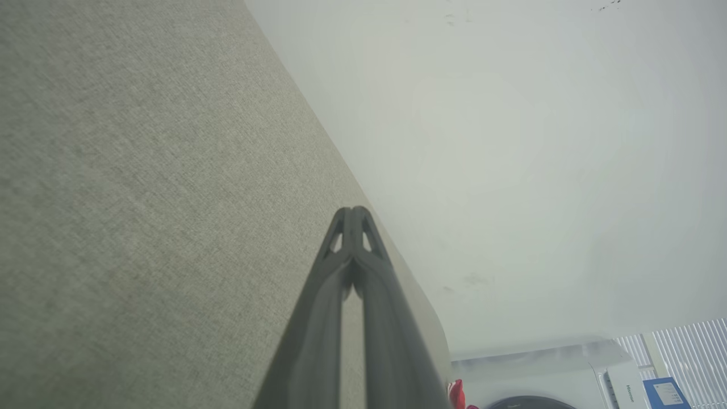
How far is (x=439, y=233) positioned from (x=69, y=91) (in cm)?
76.8

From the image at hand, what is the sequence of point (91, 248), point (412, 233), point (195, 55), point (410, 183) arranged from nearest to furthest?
1. point (91, 248)
2. point (195, 55)
3. point (410, 183)
4. point (412, 233)

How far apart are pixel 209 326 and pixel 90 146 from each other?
11.8 cm

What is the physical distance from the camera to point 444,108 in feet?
1.96

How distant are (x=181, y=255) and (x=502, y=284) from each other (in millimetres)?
945

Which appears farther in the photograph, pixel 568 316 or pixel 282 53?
pixel 568 316

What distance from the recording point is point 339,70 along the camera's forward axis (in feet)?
1.87

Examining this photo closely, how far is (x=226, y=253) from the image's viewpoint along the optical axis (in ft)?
0.63

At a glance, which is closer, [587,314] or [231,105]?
[231,105]

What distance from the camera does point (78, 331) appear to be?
0.11 m

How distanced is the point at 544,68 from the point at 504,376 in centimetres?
107.5

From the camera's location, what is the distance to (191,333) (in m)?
0.15

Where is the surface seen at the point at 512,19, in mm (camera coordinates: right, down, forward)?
(276, -319, 499)

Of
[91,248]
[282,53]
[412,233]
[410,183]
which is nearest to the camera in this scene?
[91,248]

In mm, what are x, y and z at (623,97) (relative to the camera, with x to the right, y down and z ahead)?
(549, -202, 561)

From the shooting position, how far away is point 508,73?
21.63 inches

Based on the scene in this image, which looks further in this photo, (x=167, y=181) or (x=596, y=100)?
(x=596, y=100)

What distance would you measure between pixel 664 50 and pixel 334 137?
2.260 feet

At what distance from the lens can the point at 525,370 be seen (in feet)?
3.32

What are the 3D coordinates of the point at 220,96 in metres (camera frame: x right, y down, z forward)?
(-0.123, -0.085, 0.242)

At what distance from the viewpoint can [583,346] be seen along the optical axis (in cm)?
99.7

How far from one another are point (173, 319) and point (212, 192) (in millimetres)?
86

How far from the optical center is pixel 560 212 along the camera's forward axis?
2.381ft
